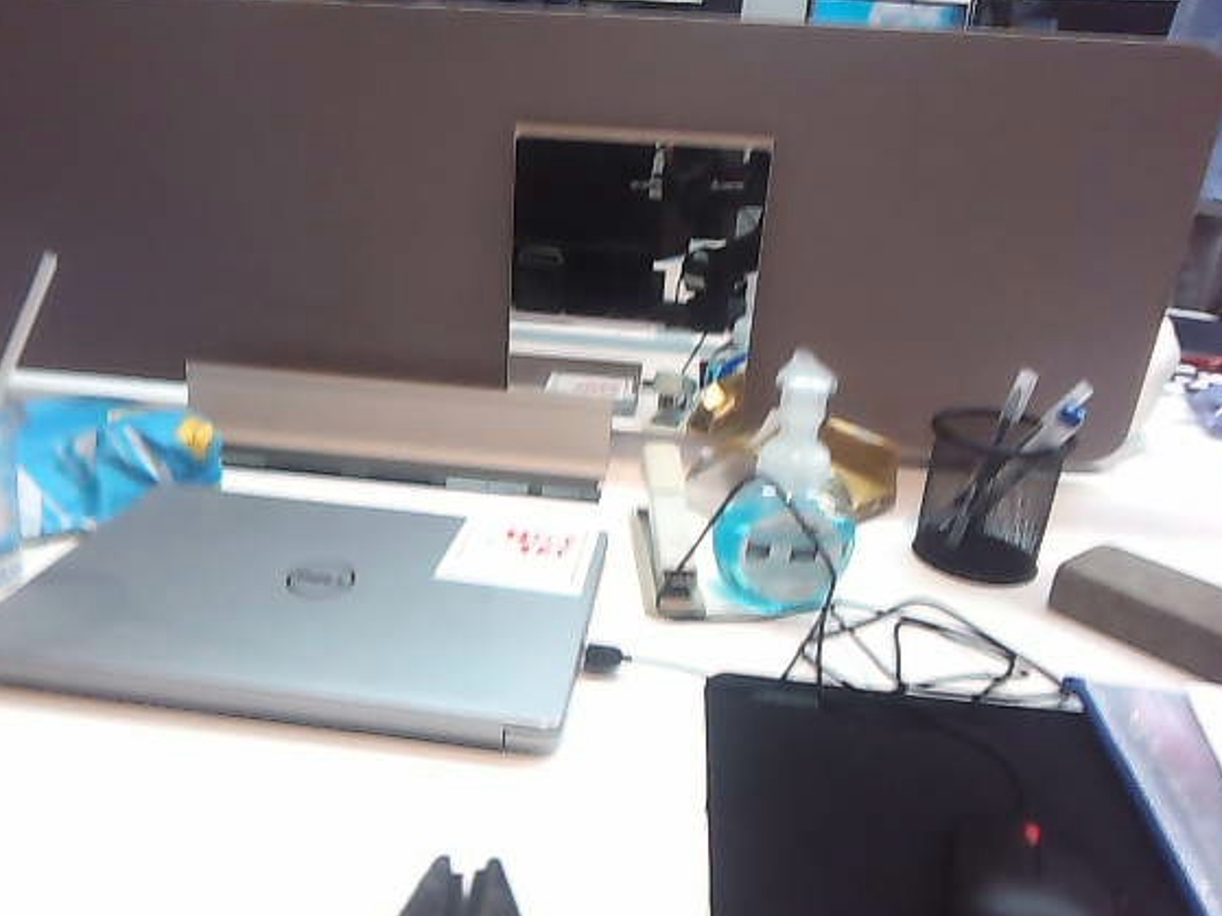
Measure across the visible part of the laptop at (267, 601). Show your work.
Actual size ≈ 31.7 cm
Edges: (43, 573), (583, 642)
Apparent size = √((583 - 43)² + (642 - 573)²) = 544 px
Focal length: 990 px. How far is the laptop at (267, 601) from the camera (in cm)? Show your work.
Distance from the camera = focal length × actual size / apparent size = 990 × 31.7 / 544 = 57.7 cm
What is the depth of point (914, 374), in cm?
82.5
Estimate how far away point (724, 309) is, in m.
0.808
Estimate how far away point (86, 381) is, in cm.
92.1
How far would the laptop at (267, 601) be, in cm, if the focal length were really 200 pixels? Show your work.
Distance from the camera = focal length × actual size / apparent size = 200 × 31.7 / 544 = 11.7 cm
